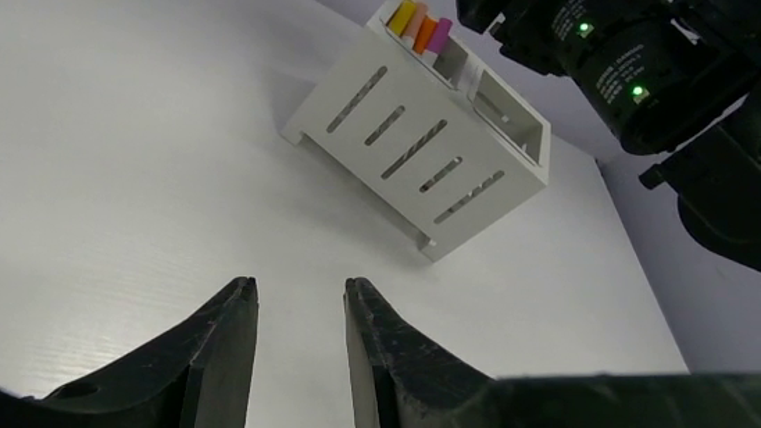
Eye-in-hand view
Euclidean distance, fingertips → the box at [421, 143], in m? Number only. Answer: 0.316
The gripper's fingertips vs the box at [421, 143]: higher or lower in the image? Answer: lower
